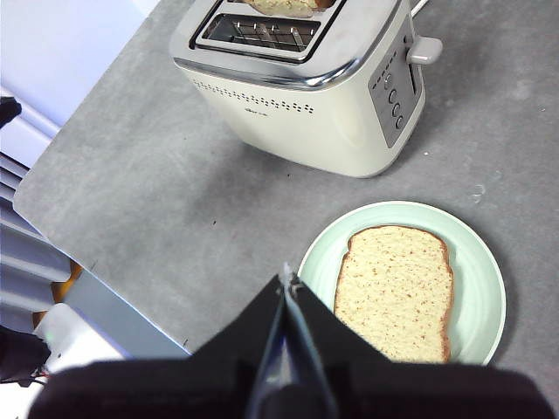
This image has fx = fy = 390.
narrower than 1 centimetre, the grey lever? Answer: no
